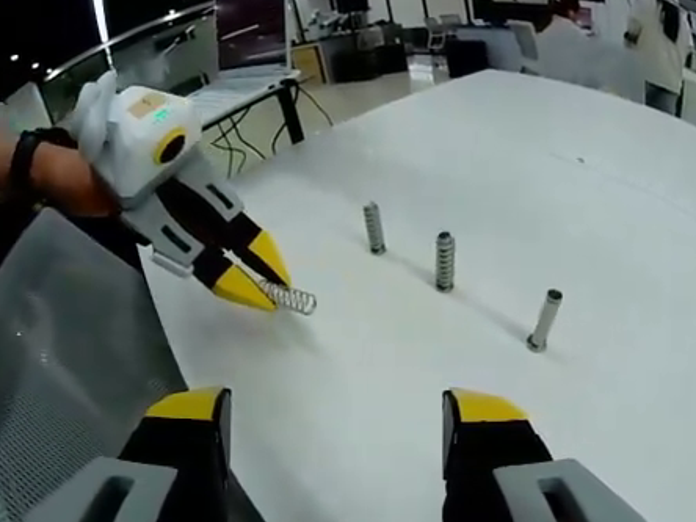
How far is point [425, 394] located from the bare pin seen at [544, 317], in cm? Leave out the unit.
Answer: 10.0
How far does point [323, 185] sit from point [279, 0], in cm? Leave out the unit.
Answer: 34.1
From this vantage point, how far off is point [301, 452], in cm? Leave out the unit.
Answer: 20.1
Camera-to-point [425, 394] range, in cm? Leave out the unit.
Answer: 22.0
what is distance of the bare pin seen at [544, 317] to the camera
Report lengths in cm. Leave out the unit.
Answer: 20.2
Under 81 centimetres from the camera, point [279, 0]?
Answer: yes
